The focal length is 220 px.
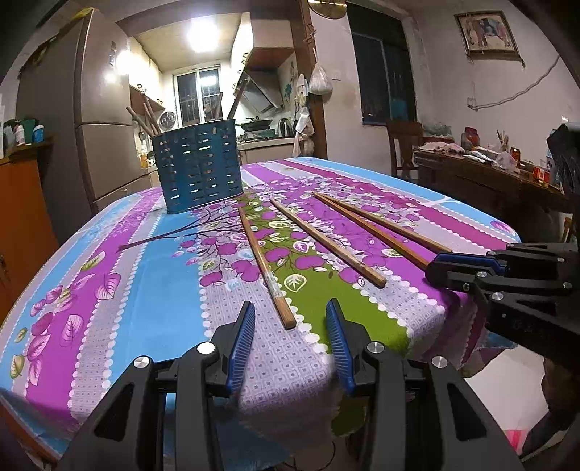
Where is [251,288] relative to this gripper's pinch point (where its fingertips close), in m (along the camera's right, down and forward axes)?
(-0.028, -0.004, 0.031)

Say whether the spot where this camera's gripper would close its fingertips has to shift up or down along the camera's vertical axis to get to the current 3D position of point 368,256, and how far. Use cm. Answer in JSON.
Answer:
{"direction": "up", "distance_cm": 2.6}

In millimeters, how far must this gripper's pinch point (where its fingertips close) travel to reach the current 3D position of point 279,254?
75

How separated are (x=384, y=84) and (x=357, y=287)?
7.335 ft

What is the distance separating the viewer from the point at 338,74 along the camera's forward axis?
1.32 m

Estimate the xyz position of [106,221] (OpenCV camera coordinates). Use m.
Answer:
(-0.442, -0.061, 0.401)

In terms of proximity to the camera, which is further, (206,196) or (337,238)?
(206,196)

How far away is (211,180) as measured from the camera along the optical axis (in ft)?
1.17

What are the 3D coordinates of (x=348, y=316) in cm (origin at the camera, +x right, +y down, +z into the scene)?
(3.6, 4.3, 12.9)

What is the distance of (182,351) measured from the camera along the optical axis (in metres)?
0.11

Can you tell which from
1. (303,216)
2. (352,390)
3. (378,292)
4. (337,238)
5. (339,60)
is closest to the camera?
(352,390)

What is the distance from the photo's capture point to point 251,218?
286 millimetres

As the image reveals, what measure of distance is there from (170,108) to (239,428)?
154.68 inches

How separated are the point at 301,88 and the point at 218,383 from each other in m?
1.84

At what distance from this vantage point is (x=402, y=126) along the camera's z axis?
64.28 inches

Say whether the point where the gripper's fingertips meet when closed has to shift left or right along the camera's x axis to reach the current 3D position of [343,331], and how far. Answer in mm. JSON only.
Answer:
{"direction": "right", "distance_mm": 24}

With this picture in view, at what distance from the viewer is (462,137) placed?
4.536 ft

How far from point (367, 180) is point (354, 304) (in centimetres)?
35.8

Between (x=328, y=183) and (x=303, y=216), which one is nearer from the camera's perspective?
(x=303, y=216)

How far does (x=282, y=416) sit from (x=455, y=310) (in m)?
0.13

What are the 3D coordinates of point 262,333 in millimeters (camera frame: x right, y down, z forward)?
(-16, 51, 124)

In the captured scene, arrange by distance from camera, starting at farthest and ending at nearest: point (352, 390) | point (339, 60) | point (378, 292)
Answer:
point (339, 60), point (378, 292), point (352, 390)

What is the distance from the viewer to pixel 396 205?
0.28m

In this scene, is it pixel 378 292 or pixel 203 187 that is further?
pixel 203 187

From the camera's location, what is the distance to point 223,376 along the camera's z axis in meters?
0.07

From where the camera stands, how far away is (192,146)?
12.30 inches

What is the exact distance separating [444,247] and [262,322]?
16.9 cm
